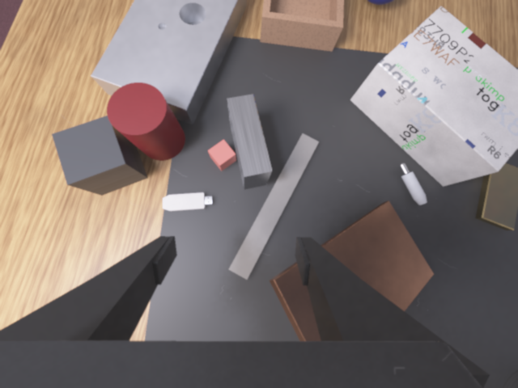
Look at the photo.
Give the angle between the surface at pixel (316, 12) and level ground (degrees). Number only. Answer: 0
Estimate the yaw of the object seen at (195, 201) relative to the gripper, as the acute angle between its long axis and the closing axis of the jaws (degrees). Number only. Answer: 5
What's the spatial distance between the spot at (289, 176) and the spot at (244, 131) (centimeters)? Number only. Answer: 7
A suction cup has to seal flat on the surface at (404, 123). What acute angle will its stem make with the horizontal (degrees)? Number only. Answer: 0
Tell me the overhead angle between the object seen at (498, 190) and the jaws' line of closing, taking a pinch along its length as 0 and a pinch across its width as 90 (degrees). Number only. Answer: 69
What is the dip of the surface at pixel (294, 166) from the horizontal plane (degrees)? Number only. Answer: 0
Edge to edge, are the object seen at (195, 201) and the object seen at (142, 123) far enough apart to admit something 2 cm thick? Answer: Yes
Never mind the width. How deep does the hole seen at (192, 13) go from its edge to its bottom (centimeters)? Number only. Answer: 2
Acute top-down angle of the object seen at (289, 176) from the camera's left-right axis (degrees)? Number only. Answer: 62
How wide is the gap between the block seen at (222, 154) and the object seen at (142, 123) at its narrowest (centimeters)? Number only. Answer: 3
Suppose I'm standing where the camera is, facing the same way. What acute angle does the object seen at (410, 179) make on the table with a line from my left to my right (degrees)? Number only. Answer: 67
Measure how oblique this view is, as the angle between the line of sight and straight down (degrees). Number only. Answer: 11
